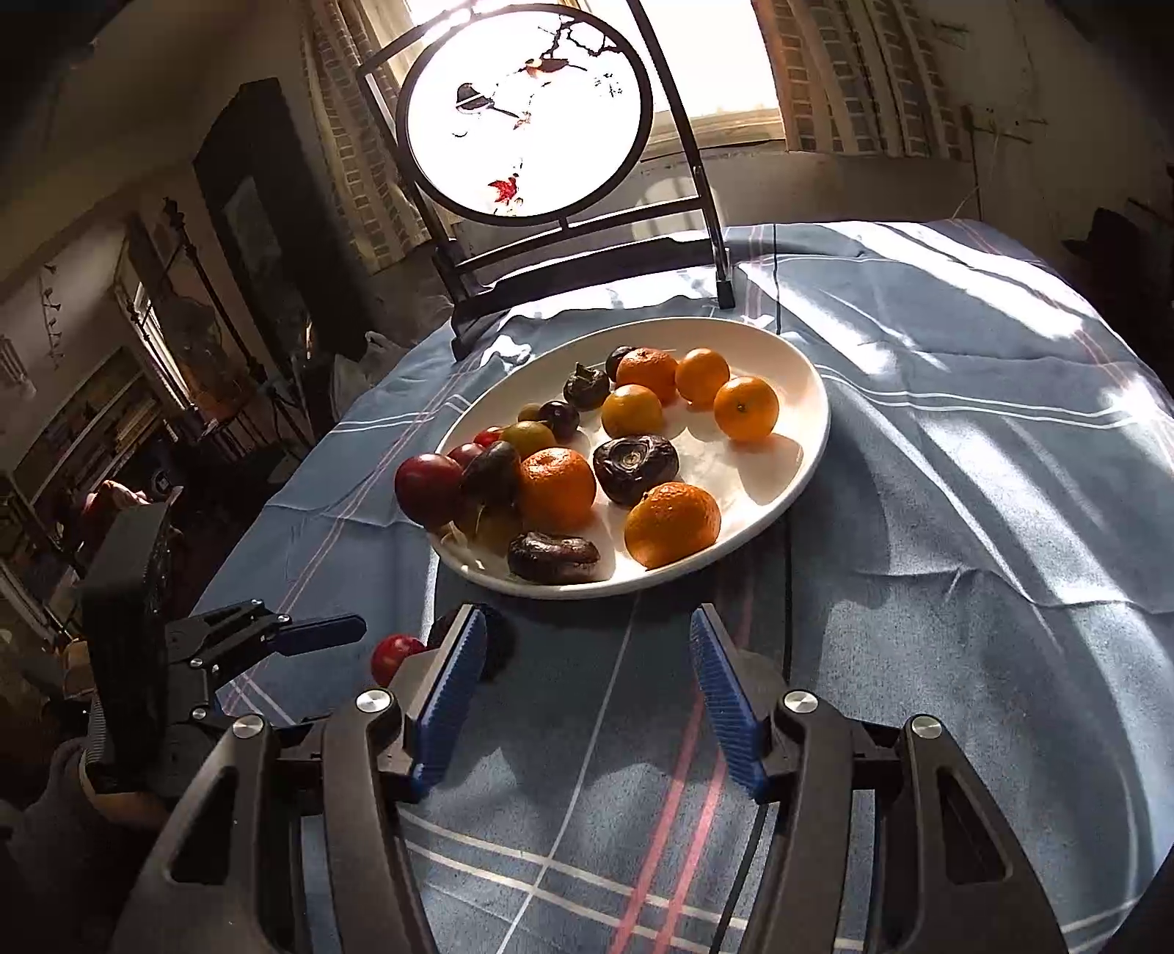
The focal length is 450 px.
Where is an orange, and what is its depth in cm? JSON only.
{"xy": [674, 521], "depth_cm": 18.1}
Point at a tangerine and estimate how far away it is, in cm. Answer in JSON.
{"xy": [556, 475], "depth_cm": 23.2}
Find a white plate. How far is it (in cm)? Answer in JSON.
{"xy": [752, 485], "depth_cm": 22.6}
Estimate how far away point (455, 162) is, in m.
0.414
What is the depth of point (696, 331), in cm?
32.4
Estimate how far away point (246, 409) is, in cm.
205.6
